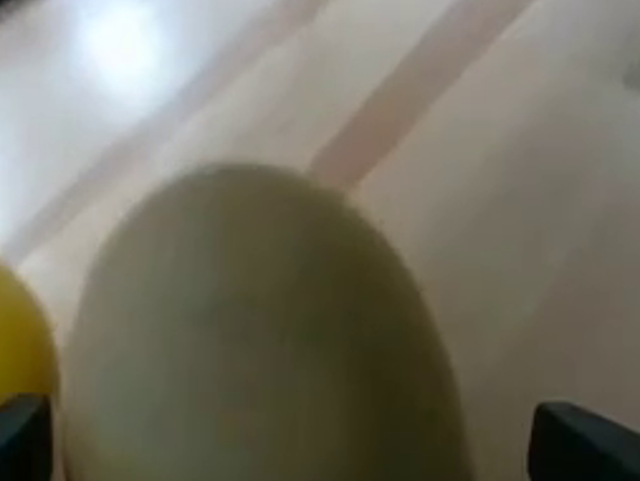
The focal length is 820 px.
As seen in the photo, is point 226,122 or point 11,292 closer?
point 11,292

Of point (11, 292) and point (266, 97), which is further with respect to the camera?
point (266, 97)

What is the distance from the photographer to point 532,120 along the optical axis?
191 millimetres

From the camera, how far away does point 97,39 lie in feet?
0.715

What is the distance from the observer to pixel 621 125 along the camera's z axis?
189 mm

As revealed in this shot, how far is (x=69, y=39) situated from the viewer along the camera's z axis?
21.8 cm

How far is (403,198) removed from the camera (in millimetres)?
174

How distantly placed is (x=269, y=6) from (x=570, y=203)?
3.99 inches

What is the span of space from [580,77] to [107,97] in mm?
112

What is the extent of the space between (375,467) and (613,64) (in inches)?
5.83

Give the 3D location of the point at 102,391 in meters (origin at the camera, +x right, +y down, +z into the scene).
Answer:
(-0.025, 0.017, 0.091)

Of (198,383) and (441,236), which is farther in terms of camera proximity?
(441,236)

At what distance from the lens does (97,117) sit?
0.641 ft

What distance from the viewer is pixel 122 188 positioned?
17.7cm

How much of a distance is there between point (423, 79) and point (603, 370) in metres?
0.087

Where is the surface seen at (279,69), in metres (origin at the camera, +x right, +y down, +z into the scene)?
(-0.011, -0.042, 0.207)

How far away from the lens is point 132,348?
0.091 metres
